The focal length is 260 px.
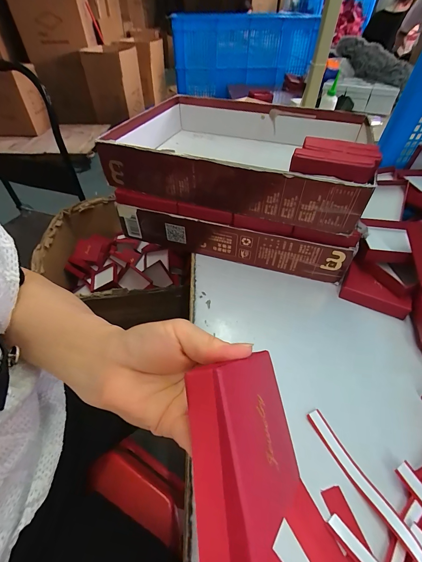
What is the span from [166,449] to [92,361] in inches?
27.60

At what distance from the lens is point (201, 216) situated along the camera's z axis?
41.8 centimetres

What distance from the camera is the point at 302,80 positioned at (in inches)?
59.74

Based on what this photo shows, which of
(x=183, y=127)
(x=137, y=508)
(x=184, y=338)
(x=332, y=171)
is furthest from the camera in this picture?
(x=183, y=127)

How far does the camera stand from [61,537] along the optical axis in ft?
1.123

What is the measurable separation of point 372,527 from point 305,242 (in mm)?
315

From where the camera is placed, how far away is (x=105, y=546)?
345 millimetres

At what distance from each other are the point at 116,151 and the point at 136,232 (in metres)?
0.141

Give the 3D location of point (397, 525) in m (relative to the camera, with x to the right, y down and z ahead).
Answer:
(0.160, 0.210, 0.225)

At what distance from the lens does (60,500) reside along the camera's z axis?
367 millimetres

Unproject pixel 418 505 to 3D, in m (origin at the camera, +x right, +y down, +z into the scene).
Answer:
(0.187, 0.203, 0.237)

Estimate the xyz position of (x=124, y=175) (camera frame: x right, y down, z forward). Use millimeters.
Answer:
(-140, -169, 423)

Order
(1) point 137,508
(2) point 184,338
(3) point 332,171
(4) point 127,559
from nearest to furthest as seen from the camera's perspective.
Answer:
1. (2) point 184,338
2. (3) point 332,171
3. (4) point 127,559
4. (1) point 137,508

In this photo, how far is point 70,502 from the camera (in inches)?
14.50

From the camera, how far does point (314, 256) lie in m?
0.402

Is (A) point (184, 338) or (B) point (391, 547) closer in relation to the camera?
(A) point (184, 338)

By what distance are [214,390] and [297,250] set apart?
0.320 meters

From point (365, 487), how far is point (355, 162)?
0.335 m

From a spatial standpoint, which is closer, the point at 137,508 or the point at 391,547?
the point at 391,547

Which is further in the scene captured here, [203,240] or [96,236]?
[96,236]

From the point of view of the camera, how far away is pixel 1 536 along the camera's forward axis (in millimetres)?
220

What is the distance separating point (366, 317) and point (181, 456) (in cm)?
65.1

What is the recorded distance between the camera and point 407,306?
367mm
